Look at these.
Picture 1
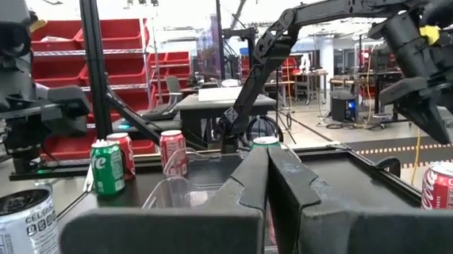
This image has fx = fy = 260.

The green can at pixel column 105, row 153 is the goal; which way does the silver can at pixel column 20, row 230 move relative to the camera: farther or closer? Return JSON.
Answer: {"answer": "farther"}
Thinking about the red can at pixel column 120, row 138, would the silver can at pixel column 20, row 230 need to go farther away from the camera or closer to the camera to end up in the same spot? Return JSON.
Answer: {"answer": "farther"}
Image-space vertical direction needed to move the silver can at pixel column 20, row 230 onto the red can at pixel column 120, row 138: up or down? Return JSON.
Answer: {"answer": "up"}
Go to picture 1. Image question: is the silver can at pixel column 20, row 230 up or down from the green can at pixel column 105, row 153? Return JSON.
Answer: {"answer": "down"}
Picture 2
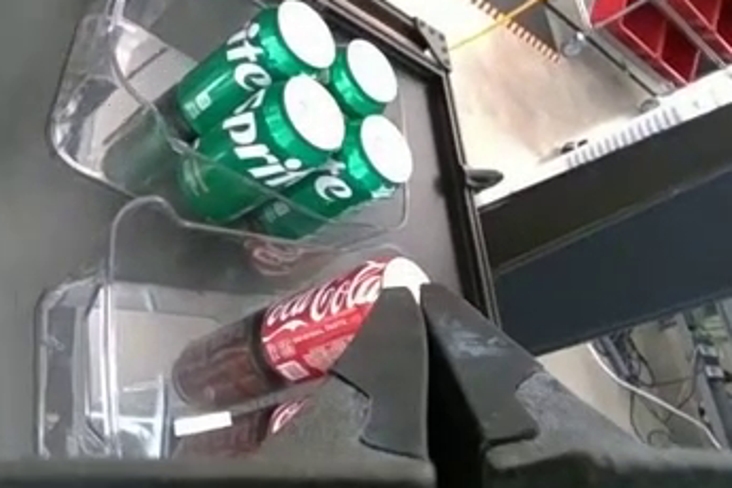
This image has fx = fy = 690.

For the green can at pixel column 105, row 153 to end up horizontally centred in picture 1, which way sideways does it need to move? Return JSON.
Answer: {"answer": "right"}
